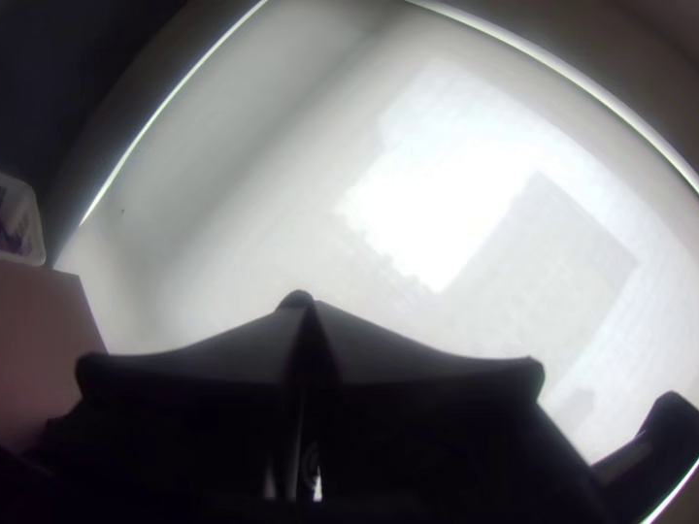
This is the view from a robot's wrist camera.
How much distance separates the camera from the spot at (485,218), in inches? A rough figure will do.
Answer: 23 inches
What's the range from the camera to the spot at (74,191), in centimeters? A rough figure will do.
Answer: 99 centimeters
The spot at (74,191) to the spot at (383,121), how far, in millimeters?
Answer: 1233 millimeters
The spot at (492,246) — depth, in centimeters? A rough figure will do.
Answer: 57 centimeters
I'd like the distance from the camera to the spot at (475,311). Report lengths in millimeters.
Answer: 558 millimeters
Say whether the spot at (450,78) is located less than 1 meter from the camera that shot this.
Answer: yes
